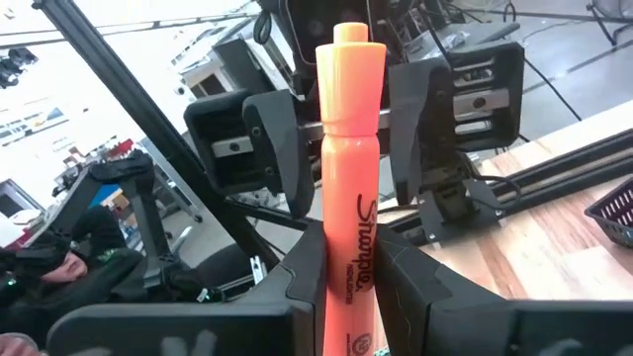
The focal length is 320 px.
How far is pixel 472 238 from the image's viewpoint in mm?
502

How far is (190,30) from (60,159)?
2.216 metres

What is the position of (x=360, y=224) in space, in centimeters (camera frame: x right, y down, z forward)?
(1.2, 1.3, 8.8)

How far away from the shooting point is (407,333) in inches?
2.78

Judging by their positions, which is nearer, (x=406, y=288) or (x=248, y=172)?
(x=406, y=288)

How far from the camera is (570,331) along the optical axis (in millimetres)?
36

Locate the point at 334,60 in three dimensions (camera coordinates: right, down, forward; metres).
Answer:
(0.004, -0.029, 0.078)

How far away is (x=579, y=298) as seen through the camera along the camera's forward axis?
35.4 centimetres

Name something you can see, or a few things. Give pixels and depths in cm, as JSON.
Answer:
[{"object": "orange highlighter", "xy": [348, 148], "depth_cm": 8.2}]

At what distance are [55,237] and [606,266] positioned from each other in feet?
2.807

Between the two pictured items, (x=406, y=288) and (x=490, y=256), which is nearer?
(x=406, y=288)

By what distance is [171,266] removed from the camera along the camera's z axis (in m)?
0.687

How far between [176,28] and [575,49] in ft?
12.886

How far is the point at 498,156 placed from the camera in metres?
0.626

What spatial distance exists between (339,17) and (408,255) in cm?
15.0

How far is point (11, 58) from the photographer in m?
3.422

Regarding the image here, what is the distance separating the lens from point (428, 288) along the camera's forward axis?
0.208 ft

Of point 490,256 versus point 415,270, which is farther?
point 490,256
